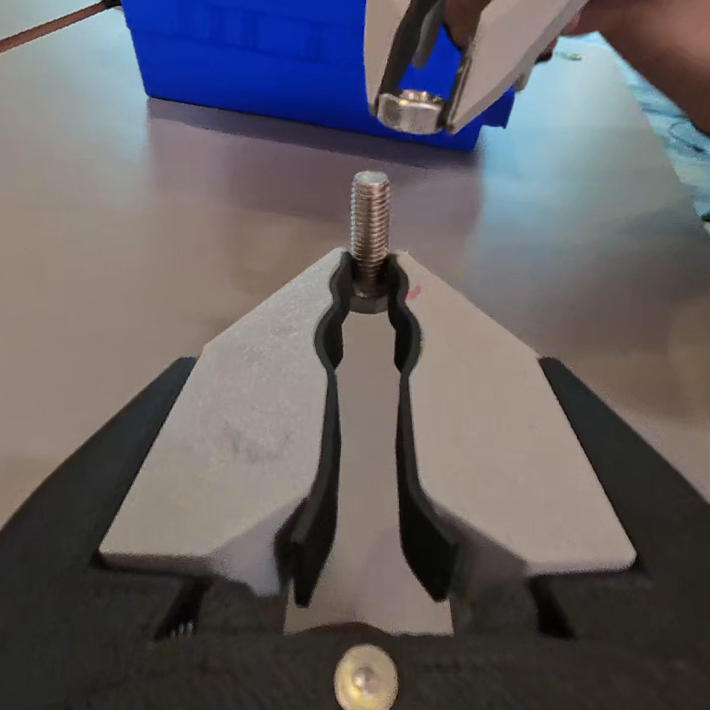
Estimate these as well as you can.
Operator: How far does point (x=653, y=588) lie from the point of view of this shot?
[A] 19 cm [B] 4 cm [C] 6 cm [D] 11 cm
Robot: C
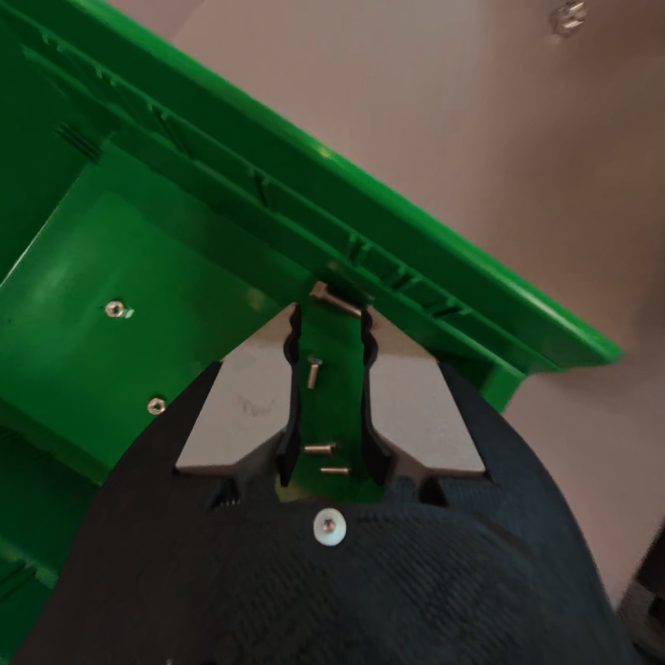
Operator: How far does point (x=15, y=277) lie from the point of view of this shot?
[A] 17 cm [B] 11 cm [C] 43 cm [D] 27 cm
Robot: A
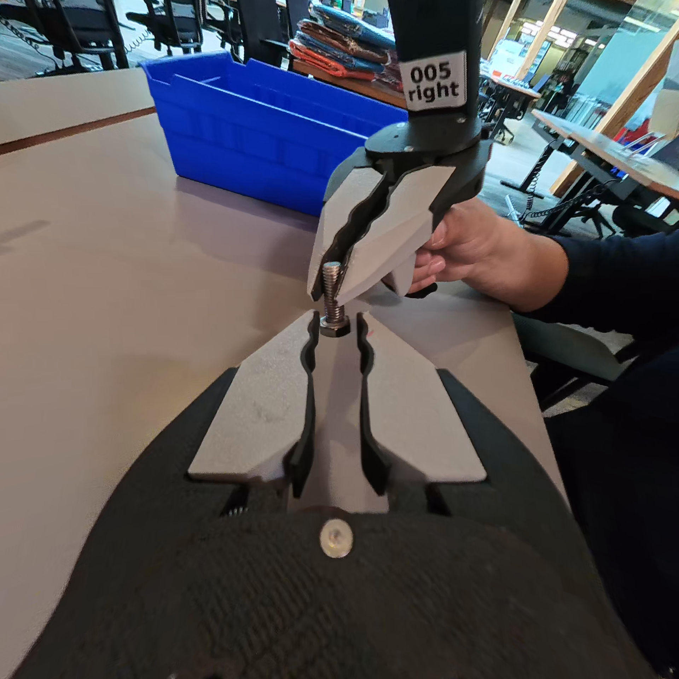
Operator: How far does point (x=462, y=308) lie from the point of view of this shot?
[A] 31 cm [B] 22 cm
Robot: A
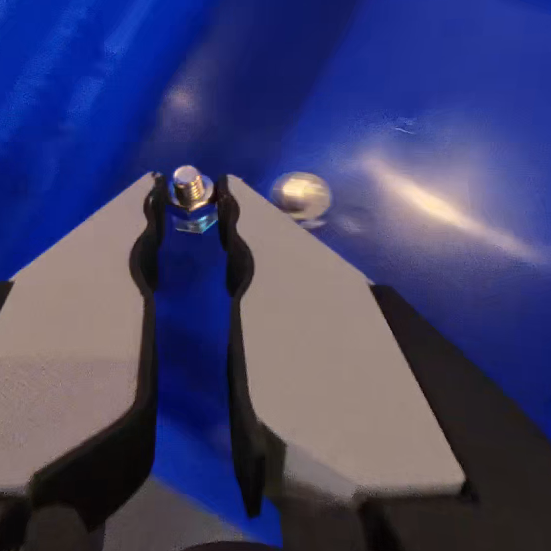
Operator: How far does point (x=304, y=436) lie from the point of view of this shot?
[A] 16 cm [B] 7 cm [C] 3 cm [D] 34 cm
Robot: B
